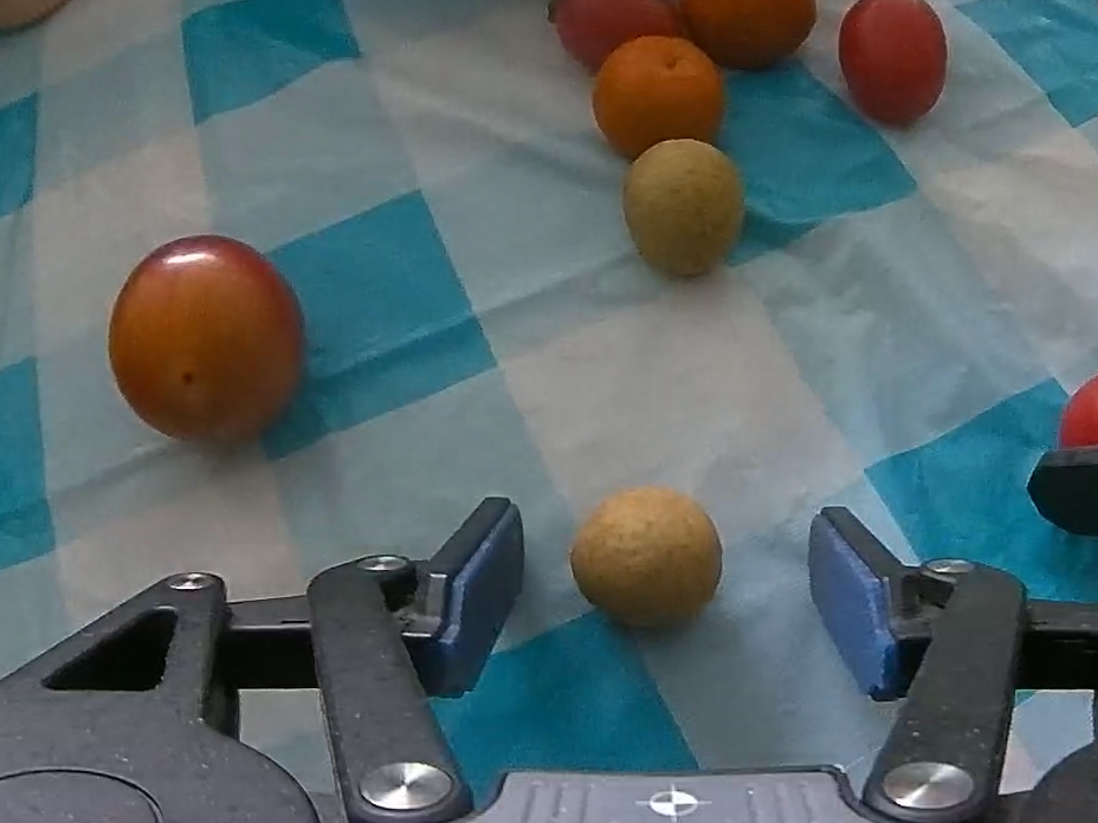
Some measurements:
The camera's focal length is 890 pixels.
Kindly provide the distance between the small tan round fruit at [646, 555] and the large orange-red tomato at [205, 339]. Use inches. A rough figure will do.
4

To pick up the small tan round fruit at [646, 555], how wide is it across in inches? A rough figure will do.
1

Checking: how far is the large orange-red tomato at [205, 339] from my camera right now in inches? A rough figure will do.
6

